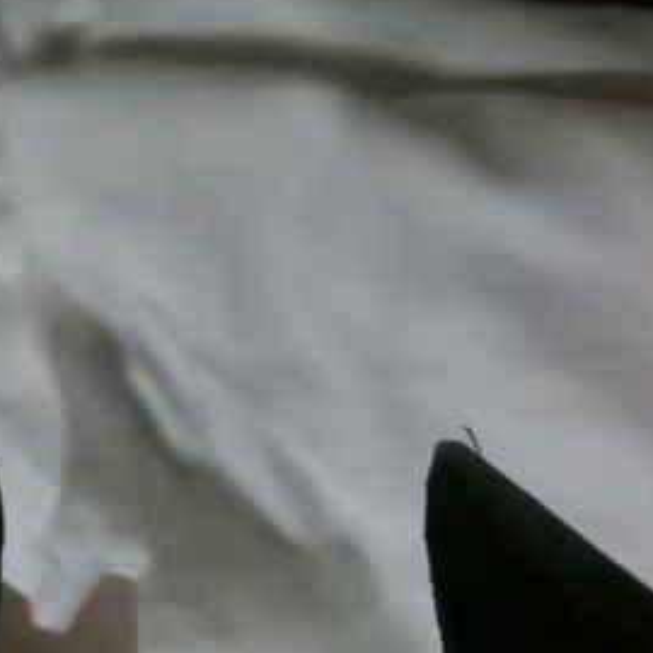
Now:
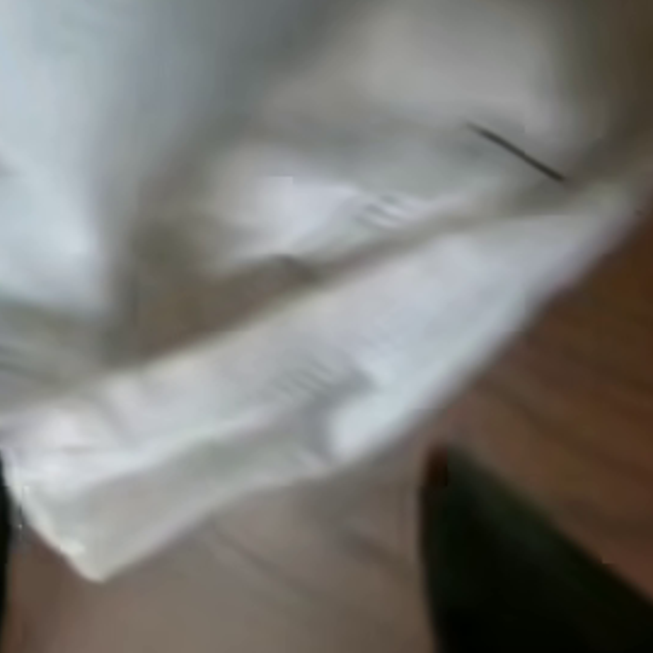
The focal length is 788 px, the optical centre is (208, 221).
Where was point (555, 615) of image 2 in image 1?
on the gripper
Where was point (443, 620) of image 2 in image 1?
on the gripper
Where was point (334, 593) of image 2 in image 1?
out of view
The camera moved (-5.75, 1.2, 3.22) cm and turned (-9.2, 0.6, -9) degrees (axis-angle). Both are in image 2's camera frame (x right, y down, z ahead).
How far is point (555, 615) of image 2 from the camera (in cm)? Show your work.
Same point in image 1: it moves with the camera, so can't triangulate
Depth ≈ 6.0 cm
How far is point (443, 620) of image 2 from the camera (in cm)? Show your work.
Same point in image 1: it moves with the camera, so can't triangulate
Depth ≈ 8.7 cm
